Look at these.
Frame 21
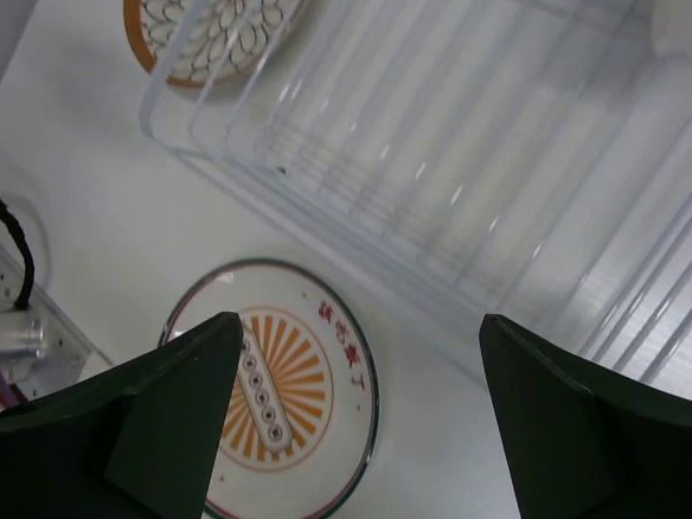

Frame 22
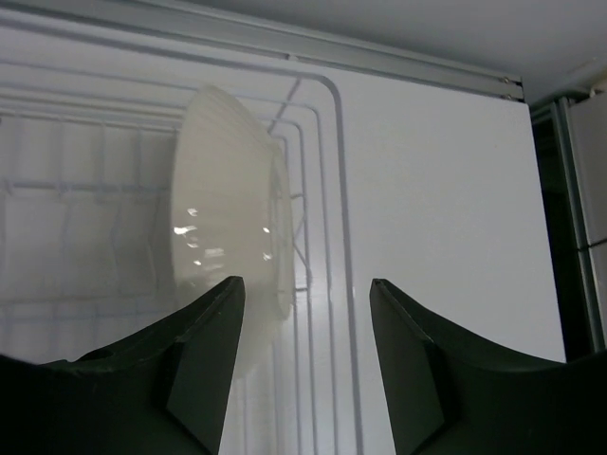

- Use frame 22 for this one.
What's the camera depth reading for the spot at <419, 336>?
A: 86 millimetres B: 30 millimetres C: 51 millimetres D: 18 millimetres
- A
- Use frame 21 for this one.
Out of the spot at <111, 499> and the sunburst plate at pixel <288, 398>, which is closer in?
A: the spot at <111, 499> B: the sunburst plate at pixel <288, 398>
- A
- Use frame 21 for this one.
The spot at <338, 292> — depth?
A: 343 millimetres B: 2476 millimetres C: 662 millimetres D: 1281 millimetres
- A
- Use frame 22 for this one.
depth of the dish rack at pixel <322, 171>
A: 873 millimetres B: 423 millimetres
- B
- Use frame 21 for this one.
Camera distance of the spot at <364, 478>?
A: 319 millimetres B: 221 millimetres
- A
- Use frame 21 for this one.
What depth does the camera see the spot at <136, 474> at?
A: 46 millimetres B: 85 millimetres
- B
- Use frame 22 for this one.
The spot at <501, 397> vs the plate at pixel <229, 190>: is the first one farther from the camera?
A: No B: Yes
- A
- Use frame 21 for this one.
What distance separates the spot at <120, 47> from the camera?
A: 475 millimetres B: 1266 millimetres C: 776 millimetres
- A
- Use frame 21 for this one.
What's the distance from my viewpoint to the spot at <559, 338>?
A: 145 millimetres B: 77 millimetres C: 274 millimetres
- C
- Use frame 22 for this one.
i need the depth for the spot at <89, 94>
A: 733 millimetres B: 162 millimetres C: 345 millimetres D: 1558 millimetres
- C
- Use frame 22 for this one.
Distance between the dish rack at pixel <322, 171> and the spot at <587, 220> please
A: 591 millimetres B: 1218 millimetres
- A
